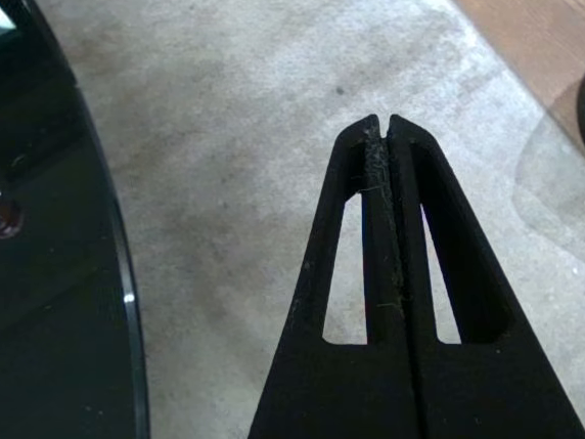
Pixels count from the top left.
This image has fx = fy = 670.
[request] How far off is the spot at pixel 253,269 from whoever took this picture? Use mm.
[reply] That's 752 millimetres.
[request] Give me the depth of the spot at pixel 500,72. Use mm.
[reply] Roughly 799 millimetres from the viewpoint.
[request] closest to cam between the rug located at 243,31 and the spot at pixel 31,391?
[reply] The nearer one is the spot at pixel 31,391.
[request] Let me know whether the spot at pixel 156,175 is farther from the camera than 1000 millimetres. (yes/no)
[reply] No.
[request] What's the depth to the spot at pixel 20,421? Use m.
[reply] Somewhere near 0.296 metres.
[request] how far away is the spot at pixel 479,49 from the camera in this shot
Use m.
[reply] That's 0.809 metres.
